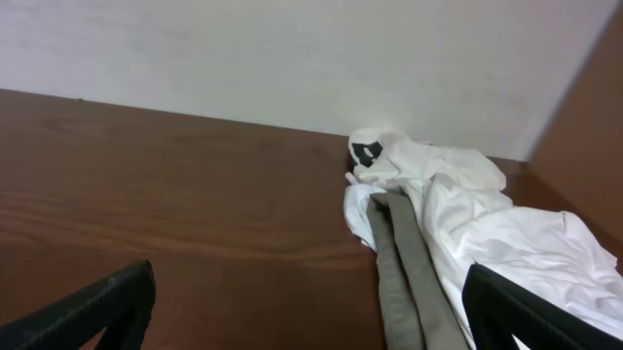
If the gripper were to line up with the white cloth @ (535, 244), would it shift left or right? Measured against the claw, the white cloth @ (535, 244) lies right.
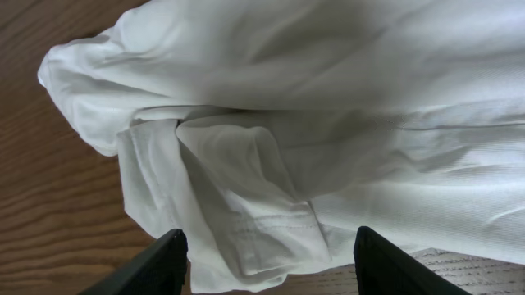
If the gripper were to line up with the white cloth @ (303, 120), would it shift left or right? Measured against the claw, the white cloth @ (303, 120) lies right.
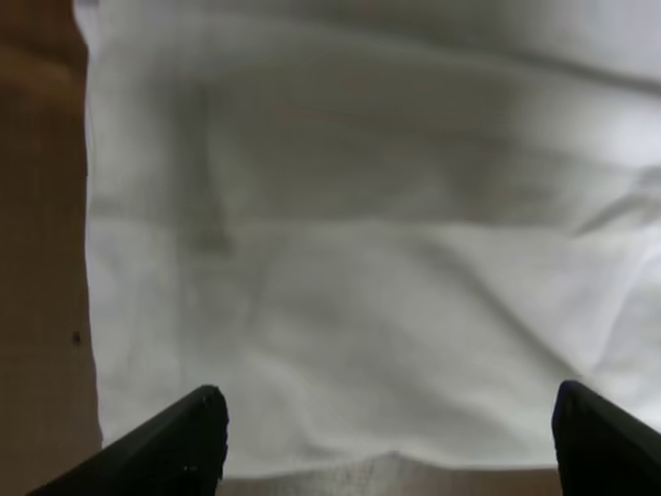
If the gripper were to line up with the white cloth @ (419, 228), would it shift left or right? Measured against the claw, the white cloth @ (419, 228) lies right.
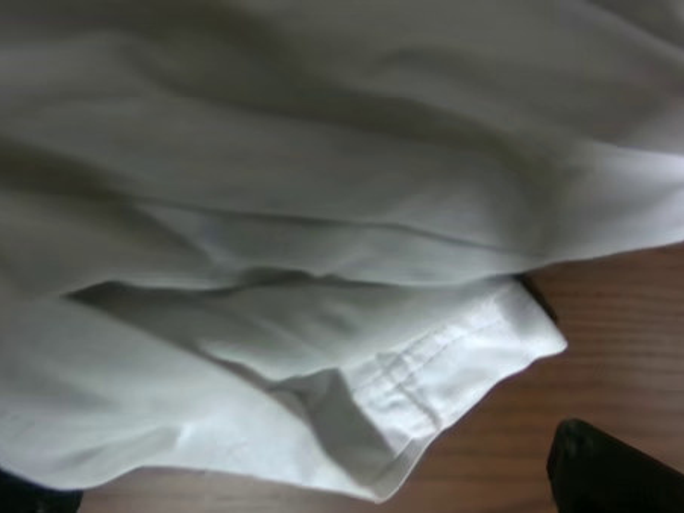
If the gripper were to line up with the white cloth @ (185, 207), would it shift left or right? Measured against the claw, the white cloth @ (185, 207) lies left.
